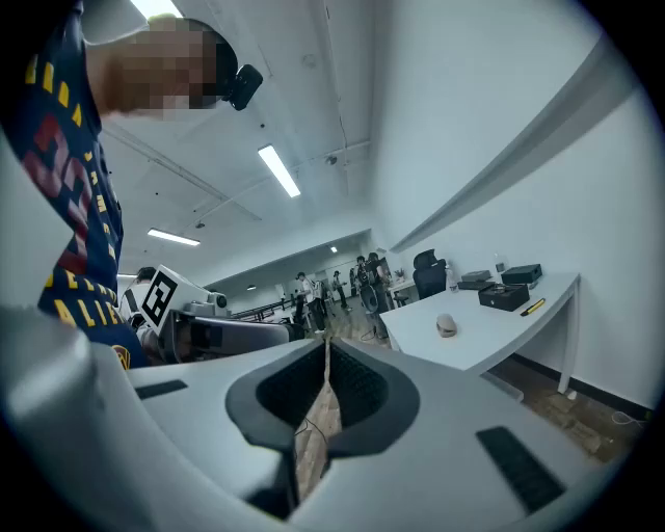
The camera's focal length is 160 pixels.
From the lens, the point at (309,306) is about 4.0 m away.
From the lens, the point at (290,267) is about 4.4 m away.
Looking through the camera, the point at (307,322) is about 4.2 m away.
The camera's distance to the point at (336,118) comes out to 1.7 m.
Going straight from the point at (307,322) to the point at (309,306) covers 0.6 m.
